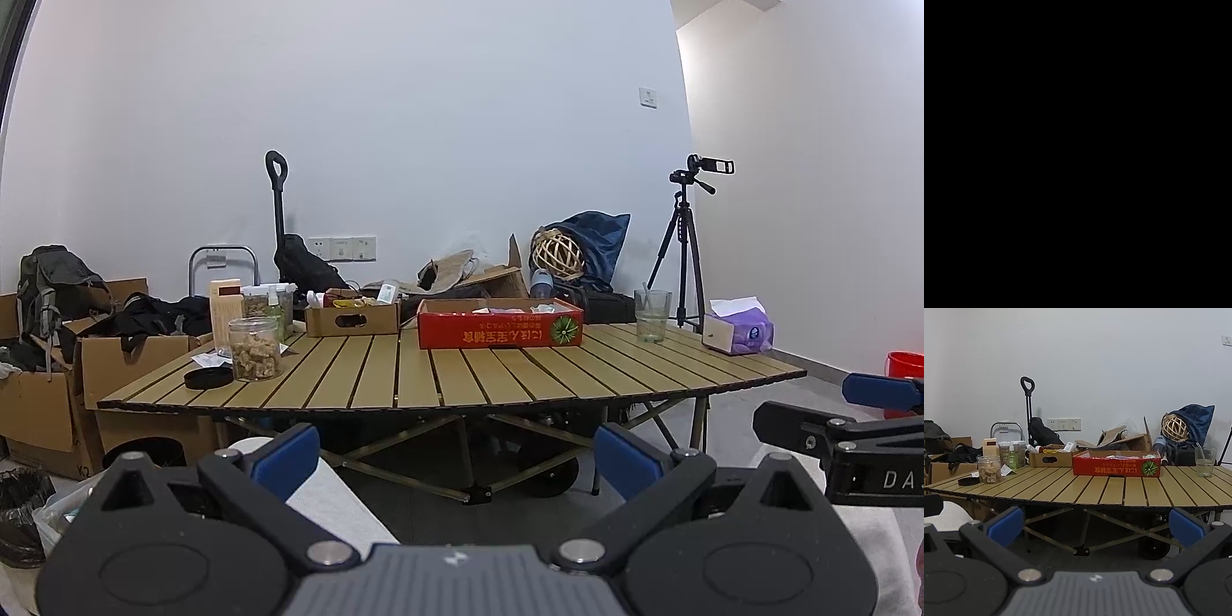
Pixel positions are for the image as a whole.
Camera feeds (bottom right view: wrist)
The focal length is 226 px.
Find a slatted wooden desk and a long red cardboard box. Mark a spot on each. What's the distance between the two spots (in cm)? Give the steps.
Slatted wooden desk: at (1111, 489), depth ≈ 66.0 cm
Long red cardboard box: at (1116, 467), depth ≈ 81.8 cm
Offset across the image ≈ 6.4 cm
Depth offset = 81.8 − 66.0 = 15.8 cm
Straight-line distance = √(offset across the image² + depth offset²) = √(6.4² + 15.8²) = 17.0 cm
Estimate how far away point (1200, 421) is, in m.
1.315
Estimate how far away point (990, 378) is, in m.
1.654
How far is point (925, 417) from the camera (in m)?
1.721
